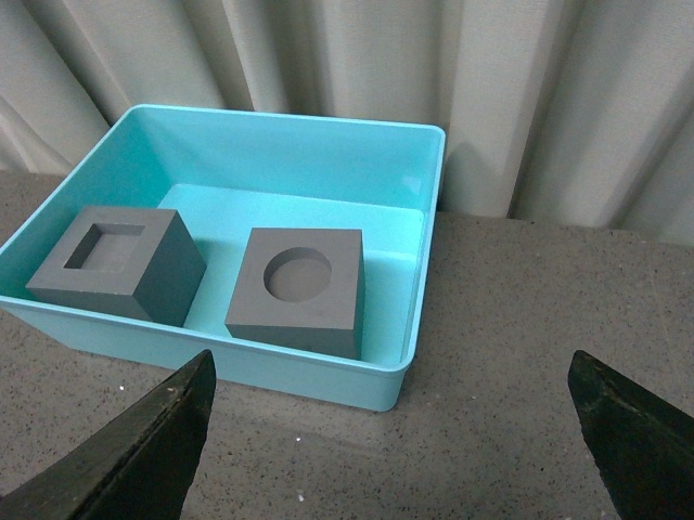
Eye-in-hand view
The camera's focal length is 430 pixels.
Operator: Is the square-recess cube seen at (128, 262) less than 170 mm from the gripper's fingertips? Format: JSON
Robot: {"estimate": false}
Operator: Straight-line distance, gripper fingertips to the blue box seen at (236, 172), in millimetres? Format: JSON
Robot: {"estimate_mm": 416}
